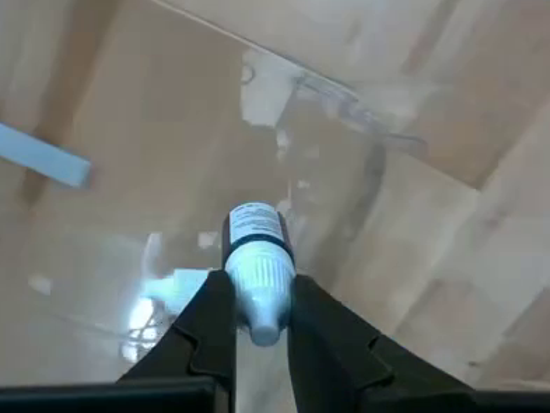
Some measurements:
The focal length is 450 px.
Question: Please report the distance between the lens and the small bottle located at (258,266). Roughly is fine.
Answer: 10 centimetres

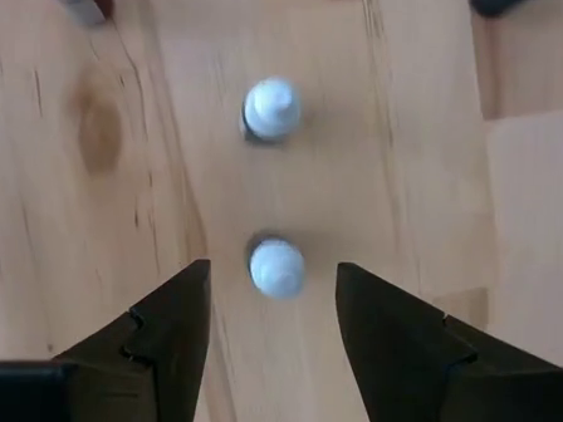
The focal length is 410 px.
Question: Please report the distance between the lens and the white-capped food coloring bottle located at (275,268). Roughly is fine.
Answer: 12 centimetres

